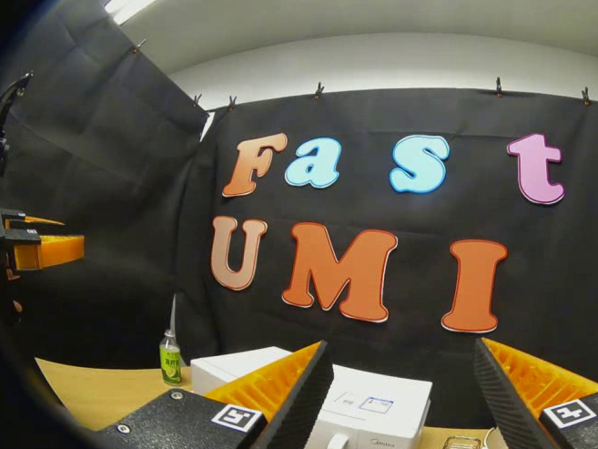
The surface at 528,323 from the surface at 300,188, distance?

~34.6 in

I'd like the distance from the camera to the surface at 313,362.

~5.1 in

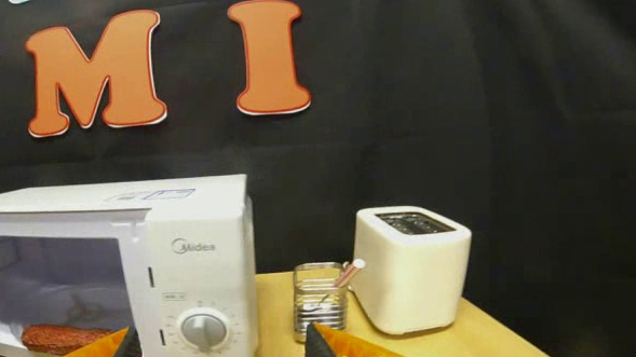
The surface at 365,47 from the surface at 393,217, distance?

~18.1 in

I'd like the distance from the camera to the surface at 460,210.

~32.6 in

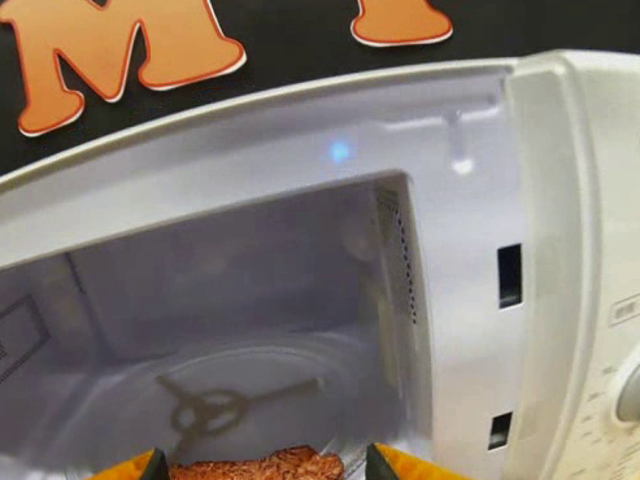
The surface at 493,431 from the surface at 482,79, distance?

~6.1 in

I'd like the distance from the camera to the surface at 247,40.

~19.5 in

